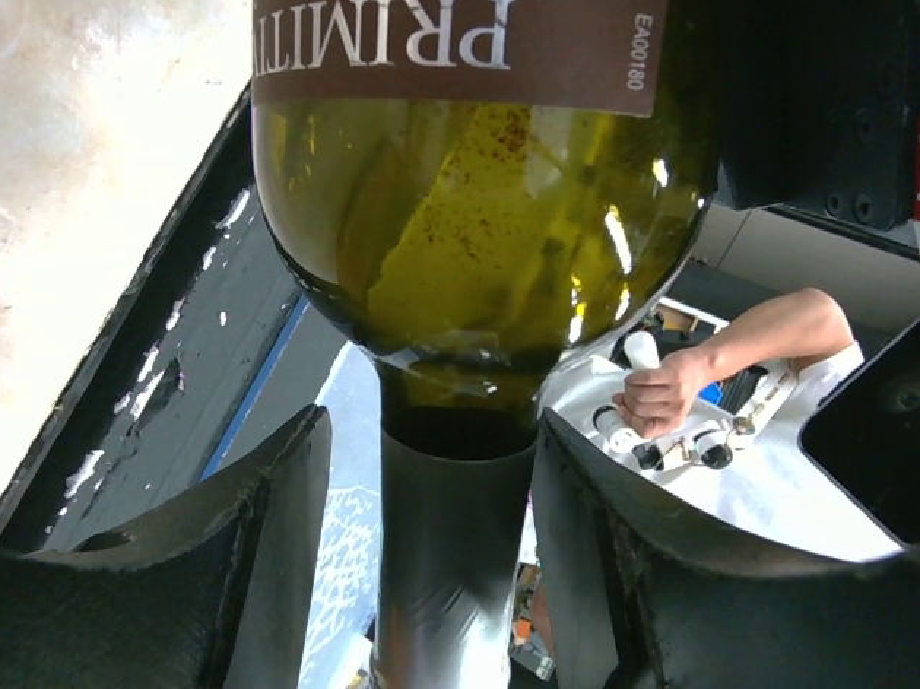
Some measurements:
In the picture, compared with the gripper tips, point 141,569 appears lower.
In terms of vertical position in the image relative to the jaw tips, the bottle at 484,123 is further up.
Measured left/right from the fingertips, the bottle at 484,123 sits 6 mm to the right.
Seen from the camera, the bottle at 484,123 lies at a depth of 73 mm.
